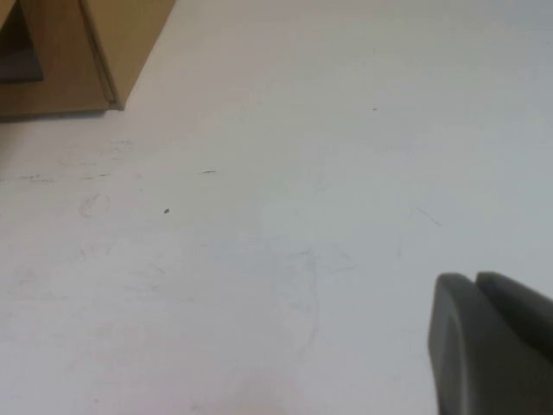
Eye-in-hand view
From the lens, the surface at 327,63 is about 18.4 inches away.
Between the surface at 491,312 and the surface at 183,364, the one more in the foreground is the surface at 491,312.
In this image, the depth of the surface at 252,392 is roughly 9.4 inches.
Along the camera's viewing axis, the surface at 349,255 is 11.6 inches out.
Relative to the camera, the surface at 47,286 sits at a depth of 11.7 inches.
In camera coordinates, the surface at 315,302 has a depth of 10.7 inches.
The distance of the surface at 252,392 from the surface at 349,255 is about 3.8 inches.
